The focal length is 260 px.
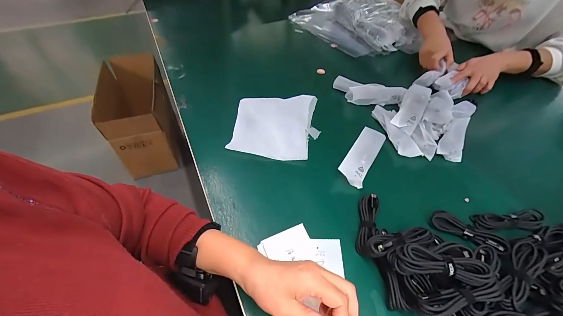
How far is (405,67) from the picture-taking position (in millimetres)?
773

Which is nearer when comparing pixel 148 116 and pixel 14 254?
pixel 14 254

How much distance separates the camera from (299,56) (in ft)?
3.54

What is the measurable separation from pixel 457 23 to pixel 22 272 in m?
1.09

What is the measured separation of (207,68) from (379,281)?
1.25m

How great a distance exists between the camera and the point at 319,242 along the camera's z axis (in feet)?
1.29

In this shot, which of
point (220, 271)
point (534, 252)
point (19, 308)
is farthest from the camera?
point (534, 252)

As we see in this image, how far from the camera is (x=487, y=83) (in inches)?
25.22

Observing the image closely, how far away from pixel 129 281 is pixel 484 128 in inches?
38.66

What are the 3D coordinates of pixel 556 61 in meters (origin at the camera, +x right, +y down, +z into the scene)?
(0.696, -0.245, 0.653)

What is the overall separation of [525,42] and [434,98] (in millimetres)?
378

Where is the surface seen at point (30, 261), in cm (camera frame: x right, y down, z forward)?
(-16.0, 6.6, 16.4)

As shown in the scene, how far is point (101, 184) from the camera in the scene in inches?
11.76

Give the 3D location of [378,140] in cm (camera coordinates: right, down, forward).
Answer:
(20.3, -3.7, 54.2)

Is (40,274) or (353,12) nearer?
(40,274)

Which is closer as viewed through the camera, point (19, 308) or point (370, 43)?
point (19, 308)

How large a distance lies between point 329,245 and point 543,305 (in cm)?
28.7

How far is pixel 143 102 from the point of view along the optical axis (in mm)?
1620

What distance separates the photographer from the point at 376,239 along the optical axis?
1.198 ft

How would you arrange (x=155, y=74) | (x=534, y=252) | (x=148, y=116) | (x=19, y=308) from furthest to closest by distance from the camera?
(x=155, y=74) → (x=148, y=116) → (x=534, y=252) → (x=19, y=308)

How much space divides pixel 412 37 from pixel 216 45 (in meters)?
0.74

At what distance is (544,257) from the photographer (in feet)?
1.17

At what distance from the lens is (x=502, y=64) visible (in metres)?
0.66
